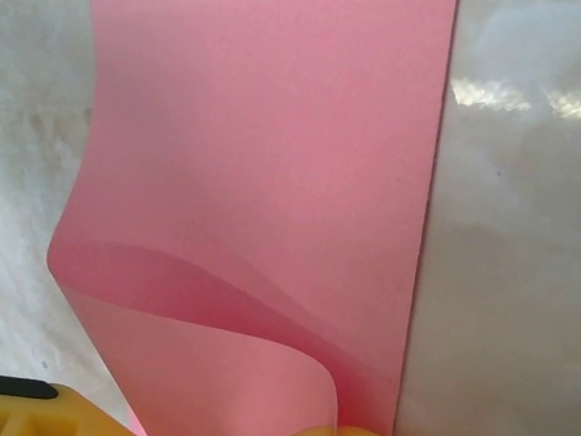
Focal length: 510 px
Can you tell if point column 124, row 90 is closer to the camera than the sheet at column 270, row 113? (Y/N)

N

Is point column 347, row 10 more in the foreground than point column 118, row 292? (Y/N)

Y

Find the real distance, not the image one, between the sheet at column 270, row 113 and point column 170, row 247. [mm] No need to be exact. Answer in a sentence.

The distance separating the sheet at column 270, row 113 and point column 170, row 247 is roughly 46 mm.

